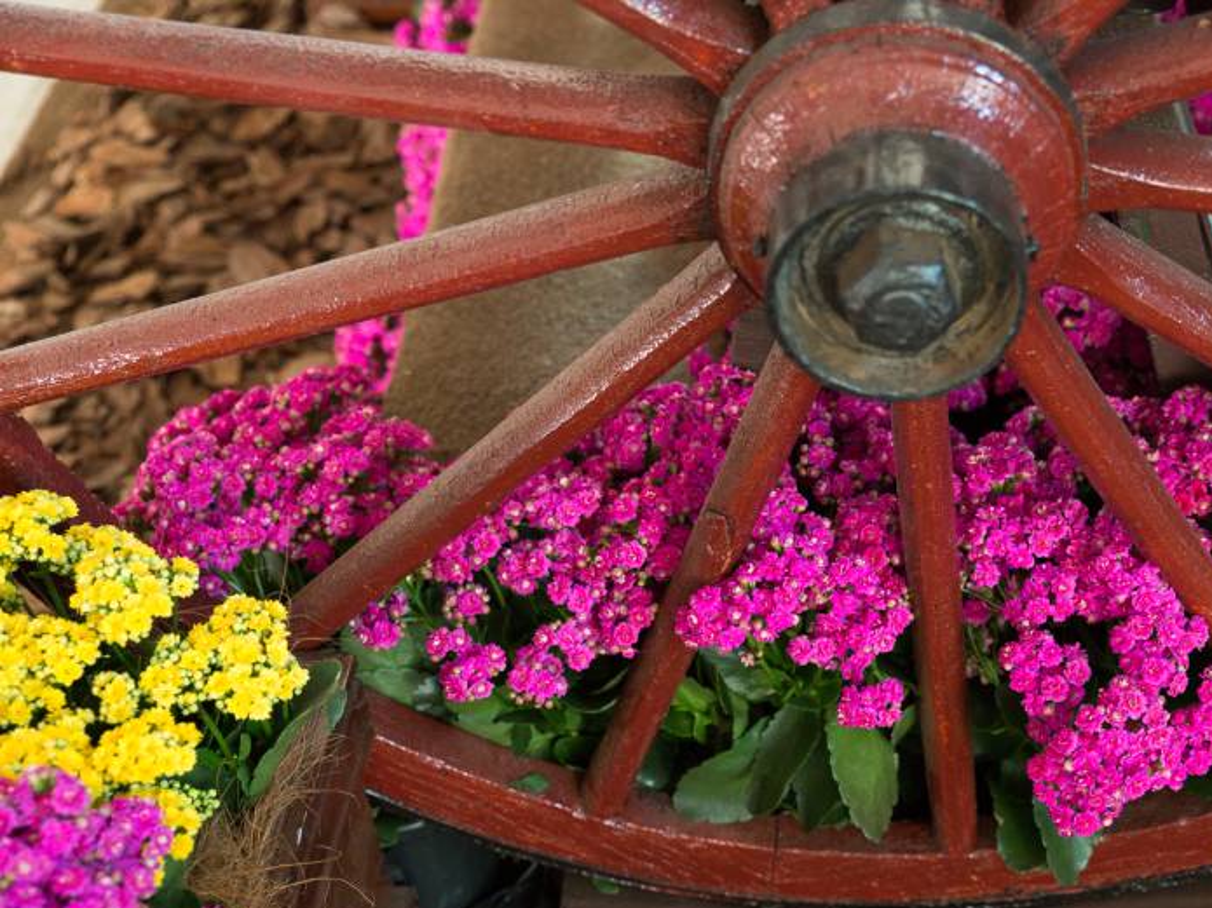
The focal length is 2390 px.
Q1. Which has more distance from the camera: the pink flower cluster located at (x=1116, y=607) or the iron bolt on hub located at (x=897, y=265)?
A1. the pink flower cluster

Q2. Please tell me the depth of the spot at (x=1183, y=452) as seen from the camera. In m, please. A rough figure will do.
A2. about 1.5 m

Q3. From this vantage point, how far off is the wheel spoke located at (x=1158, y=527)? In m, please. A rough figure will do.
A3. about 1.4 m

